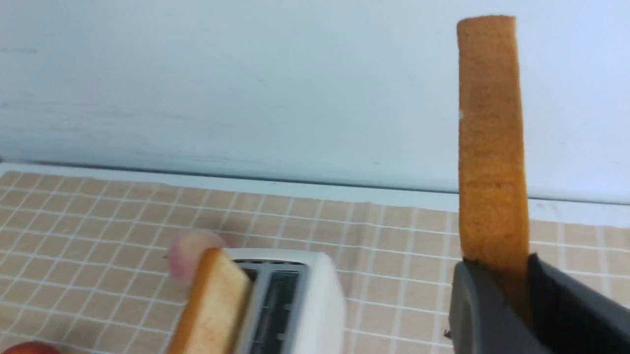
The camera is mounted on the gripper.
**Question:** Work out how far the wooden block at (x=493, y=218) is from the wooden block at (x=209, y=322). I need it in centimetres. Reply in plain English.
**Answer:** A straight line from the wooden block at (x=493, y=218) to the wooden block at (x=209, y=322) would be 32.4 cm long.

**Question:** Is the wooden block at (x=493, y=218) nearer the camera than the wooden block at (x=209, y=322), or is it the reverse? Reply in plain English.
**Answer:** Between the wooden block at (x=493, y=218) and the wooden block at (x=209, y=322), the one closer to the camera is the wooden block at (x=493, y=218).

